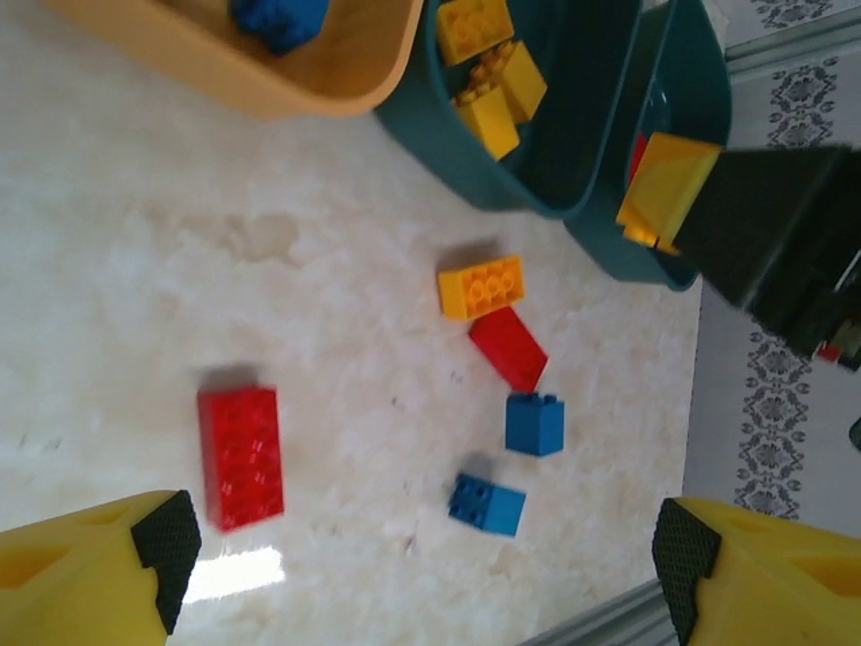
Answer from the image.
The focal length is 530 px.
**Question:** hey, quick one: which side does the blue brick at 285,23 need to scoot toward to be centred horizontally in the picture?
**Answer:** right

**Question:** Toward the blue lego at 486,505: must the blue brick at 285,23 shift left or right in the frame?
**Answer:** right

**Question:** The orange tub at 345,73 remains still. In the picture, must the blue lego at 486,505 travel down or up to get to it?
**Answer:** up

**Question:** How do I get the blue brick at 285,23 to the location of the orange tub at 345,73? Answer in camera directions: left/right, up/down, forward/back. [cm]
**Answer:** 2.4 right; 1.4 down; 1.8 forward

